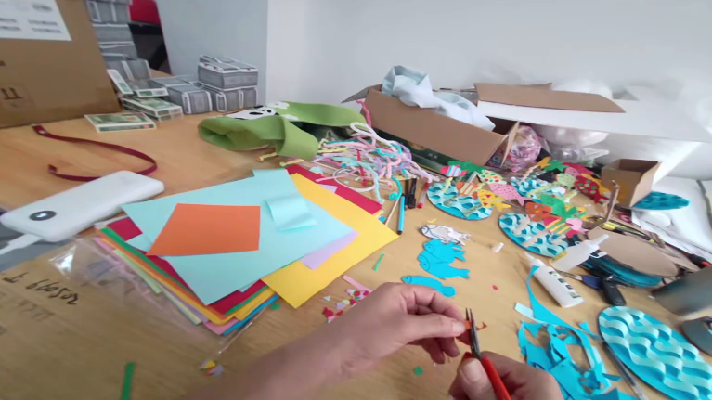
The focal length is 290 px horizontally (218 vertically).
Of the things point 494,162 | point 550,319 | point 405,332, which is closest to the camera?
point 405,332

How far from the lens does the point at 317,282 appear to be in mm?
364

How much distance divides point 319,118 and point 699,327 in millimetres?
800

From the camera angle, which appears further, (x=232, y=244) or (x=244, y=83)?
(x=244, y=83)

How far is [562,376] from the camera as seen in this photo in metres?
0.312

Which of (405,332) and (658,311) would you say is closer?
(405,332)

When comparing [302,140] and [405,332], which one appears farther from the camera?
[302,140]

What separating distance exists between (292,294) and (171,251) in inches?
6.25

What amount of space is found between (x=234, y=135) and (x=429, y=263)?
484 millimetres

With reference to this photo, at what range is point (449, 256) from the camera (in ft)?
1.484

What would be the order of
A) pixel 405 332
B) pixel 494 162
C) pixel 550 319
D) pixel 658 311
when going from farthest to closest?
1. pixel 494 162
2. pixel 658 311
3. pixel 550 319
4. pixel 405 332

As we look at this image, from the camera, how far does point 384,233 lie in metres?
0.461

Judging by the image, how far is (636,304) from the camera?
43.9cm

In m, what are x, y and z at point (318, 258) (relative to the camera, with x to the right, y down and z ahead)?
(-0.048, 0.101, 0.392)

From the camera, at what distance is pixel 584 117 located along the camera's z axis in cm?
62.5

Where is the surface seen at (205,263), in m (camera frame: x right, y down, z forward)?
(-0.173, 0.098, 0.361)

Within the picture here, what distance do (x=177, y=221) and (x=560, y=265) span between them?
599 millimetres

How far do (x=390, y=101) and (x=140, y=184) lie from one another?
479mm

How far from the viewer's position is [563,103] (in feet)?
2.207

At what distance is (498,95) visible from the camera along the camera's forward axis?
2.318 feet

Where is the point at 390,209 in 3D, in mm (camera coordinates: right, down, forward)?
(64, 22, 519)

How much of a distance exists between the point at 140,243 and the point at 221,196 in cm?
12.7

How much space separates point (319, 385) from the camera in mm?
216
